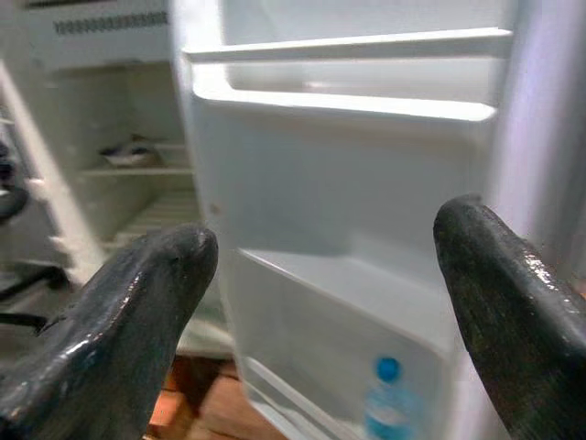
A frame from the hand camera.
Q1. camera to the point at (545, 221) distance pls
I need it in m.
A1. 0.247 metres

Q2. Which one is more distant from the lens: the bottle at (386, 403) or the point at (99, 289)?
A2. The bottle at (386, 403)

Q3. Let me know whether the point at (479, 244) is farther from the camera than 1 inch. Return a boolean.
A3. True

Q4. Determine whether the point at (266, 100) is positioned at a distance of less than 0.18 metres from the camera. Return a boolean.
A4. False

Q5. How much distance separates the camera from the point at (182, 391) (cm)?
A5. 95.7 centimetres

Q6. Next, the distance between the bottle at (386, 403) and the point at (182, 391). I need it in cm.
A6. 69.0 centimetres

